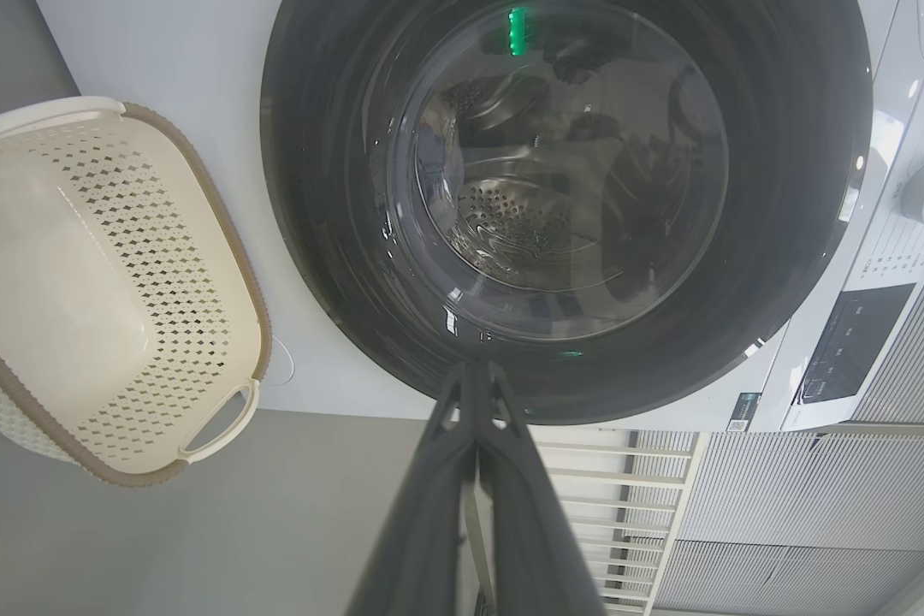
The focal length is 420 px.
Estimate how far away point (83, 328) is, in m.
0.394
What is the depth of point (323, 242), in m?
0.372
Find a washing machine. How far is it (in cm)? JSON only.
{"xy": [626, 195], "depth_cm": 37.3}
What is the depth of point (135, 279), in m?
0.433
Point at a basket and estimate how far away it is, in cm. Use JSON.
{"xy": [105, 328], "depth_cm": 41.7}
